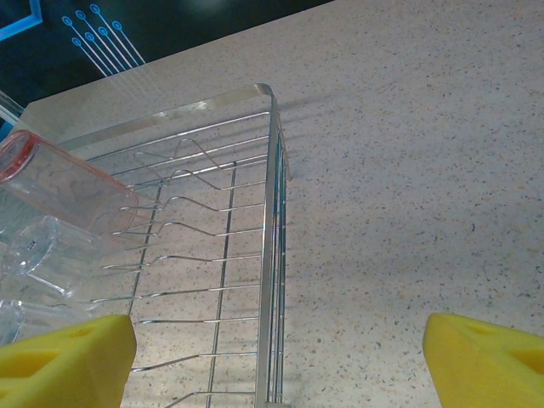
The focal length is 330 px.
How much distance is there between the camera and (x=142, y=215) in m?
0.459

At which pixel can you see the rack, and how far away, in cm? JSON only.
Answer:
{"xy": [270, 187], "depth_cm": 25.5}

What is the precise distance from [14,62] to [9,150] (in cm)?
59.0

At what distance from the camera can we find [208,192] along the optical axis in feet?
1.428

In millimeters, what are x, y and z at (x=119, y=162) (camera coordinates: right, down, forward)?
(-253, -74, 546)

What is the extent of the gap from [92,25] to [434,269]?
0.738 m

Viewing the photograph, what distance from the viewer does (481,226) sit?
0.953ft

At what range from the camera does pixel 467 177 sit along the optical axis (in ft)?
1.044

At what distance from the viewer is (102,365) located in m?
0.078

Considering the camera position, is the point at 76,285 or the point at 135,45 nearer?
the point at 76,285

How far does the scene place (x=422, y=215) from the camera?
0.315 m

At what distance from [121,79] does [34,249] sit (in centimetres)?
50.7

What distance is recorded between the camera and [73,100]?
0.743 m

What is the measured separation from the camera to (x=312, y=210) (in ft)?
1.193

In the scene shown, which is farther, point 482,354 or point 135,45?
point 135,45

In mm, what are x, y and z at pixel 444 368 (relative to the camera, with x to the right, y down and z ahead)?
(43, 40, 83)

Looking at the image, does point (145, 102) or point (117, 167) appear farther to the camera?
point (145, 102)
